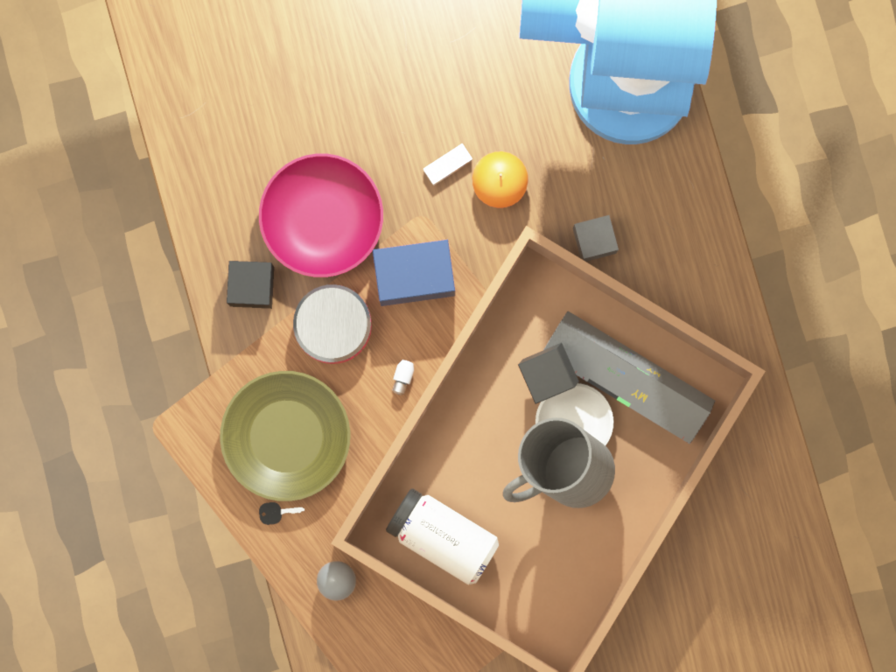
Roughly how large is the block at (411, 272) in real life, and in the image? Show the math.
Physical size: about 8.2 cm
Endpoints: (376, 278), (451, 267)
Size in the image = sqrt((451 - 376)^2 + (278 - 267)^2) = 76 px
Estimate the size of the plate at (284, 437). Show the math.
Physical size: about 14.1 cm
Endpoints: (284, 371), (284, 500)
Size in the image = 500 - 371 = 129 px
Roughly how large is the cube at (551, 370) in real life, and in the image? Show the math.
Physical size: about 5.1 cm
Endpoints: (526, 382), (570, 363)
Size in the image = sqrt((570 - 526)^2 + (382 - 363)^2) = 48 px
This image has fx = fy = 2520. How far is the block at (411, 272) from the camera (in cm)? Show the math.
Distance = focal length * physical size / size in the image = 2520 * 8.2 / 76 = 271.9 cm
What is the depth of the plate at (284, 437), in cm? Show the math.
Distance = focal length * physical size / size in the image = 2520 * 14.1 / 129 = 275.4 cm
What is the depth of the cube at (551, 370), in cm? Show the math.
Distance = focal length * physical size / size in the image = 2520 * 5.1 / 48 = 267.8 cm
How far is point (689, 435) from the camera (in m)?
2.727
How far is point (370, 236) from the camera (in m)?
2.765
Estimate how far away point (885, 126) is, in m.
3.744
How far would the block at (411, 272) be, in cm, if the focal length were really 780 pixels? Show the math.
Distance = focal length * physical size / size in the image = 780 * 8.2 / 76 = 84.2 cm
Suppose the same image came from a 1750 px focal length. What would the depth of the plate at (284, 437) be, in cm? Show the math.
Distance = focal length * physical size / size in the image = 1750 * 14.1 / 129 = 191.3 cm
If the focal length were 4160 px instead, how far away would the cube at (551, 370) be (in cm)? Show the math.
Distance = focal length * physical size / size in the image = 4160 * 5.1 / 48 = 442.0 cm
